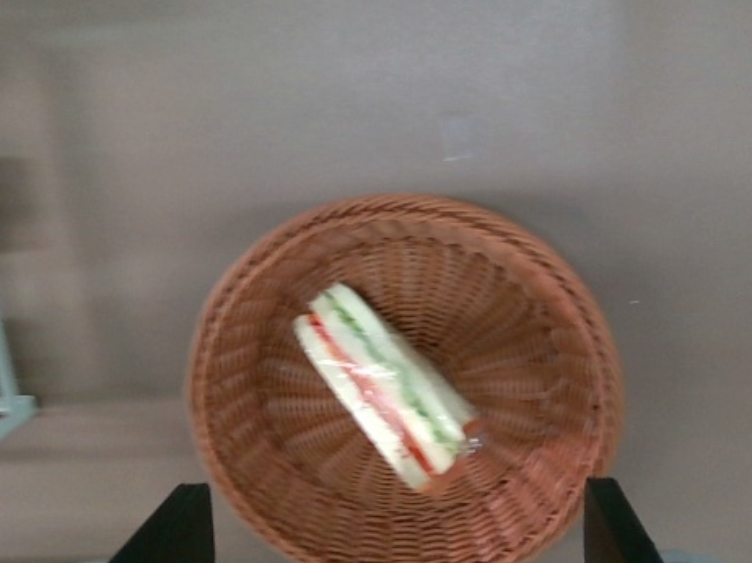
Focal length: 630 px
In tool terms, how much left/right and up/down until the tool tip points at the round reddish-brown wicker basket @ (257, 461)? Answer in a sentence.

In the wrist camera view, aligning the jaws with the round reddish-brown wicker basket takes a move of 4.9 inches left and 5.9 inches down.

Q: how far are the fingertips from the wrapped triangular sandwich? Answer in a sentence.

The Euclidean distance from the gripper fingertips to the wrapped triangular sandwich is 9.1 inches.

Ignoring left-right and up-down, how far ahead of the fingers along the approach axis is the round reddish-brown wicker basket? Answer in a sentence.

Measured along the approach axis, the fingertips are short of the round reddish-brown wicker basket by 11.4 inches.

